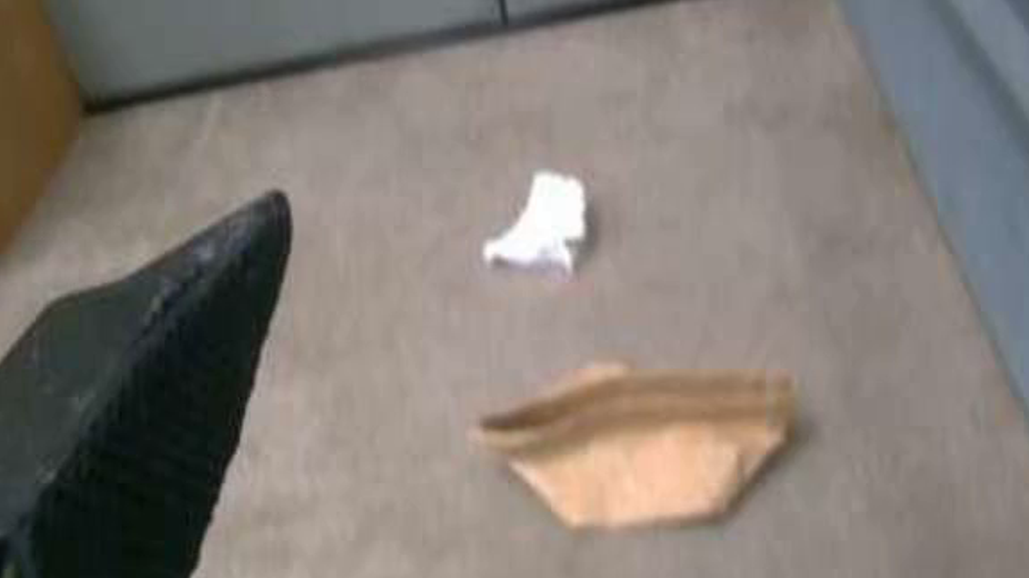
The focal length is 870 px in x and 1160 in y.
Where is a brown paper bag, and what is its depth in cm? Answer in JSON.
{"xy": [639, 444], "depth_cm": 61.9}
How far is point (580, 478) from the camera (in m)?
0.615
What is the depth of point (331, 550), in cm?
61.5
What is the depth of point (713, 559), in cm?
56.9
